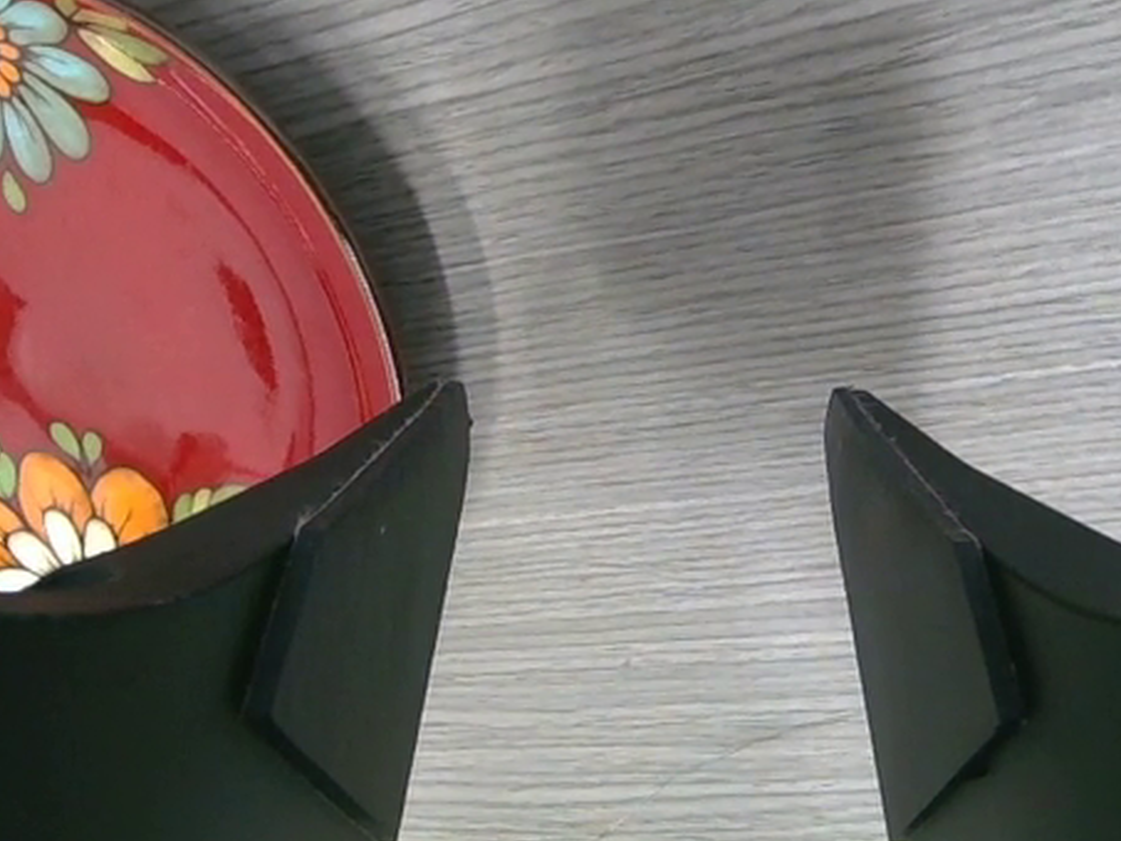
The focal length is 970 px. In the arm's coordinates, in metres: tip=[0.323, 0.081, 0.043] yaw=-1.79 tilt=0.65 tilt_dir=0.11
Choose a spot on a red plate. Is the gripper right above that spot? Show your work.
Red plate: at (75, 270)
Spot straight below the gripper: (681, 352)
Gap right in the picture ≈ -0.122 m
Gap up in the picture ≈ 0.010 m
Picture right, in the arm's axes = (cos(yaw), sin(yaw)) = (cos(-1.79), sin(-1.79)) = (-0.217, -0.976)
Picture up, in the arm's axes = (-sin(yaw), cos(yaw)) = (0.976, -0.217)
Move = gap right · picture right + gap up · picture up = -0.122 · (-0.217, -0.976) + 0.010 · (0.976, -0.217) = (0.036, 0.117) m
Target = tip + move = (0.323, 0.081) + (0.036, 0.117) = (0.359, 0.198) m
Distance to move = √(0.036² + 0.117²) = 0.122 m
Lined up (within 0.02 m)? 0.122 ≥ 0.02, so no
